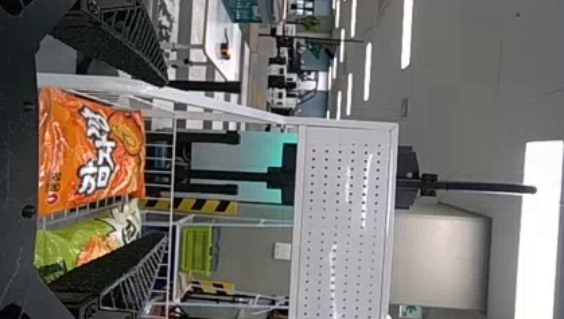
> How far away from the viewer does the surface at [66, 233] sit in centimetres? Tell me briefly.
The surface at [66, 233] appears at a camera distance of 38.7 centimeters.
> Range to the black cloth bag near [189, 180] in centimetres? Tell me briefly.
I can't answer that: there isn't a black cloth bag in the photo.
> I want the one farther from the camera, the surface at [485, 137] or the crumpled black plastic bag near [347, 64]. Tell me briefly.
I can't find the crumpled black plastic bag in this picture.
